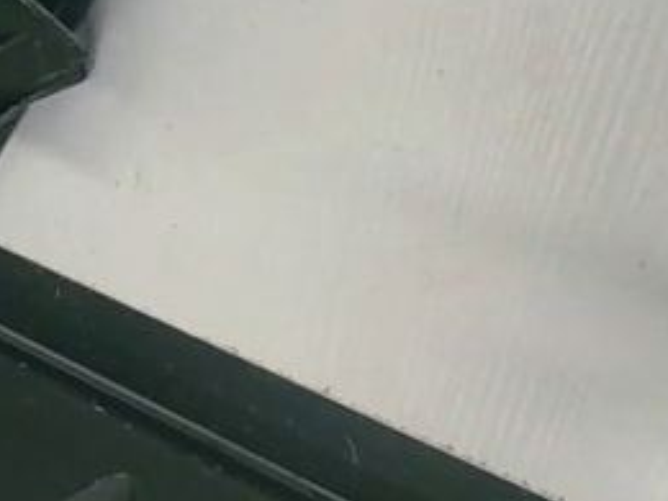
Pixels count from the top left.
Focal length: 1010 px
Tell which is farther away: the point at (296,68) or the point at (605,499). the point at (296,68)
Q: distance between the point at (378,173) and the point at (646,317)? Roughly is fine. 90 mm
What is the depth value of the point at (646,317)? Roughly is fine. 258 mm
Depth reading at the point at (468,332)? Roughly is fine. 286 mm
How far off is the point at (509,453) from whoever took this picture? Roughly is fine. 281 mm
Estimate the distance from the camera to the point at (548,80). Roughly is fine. 270 mm
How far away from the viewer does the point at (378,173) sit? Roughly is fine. 300 mm
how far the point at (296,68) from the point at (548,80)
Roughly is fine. 81 mm
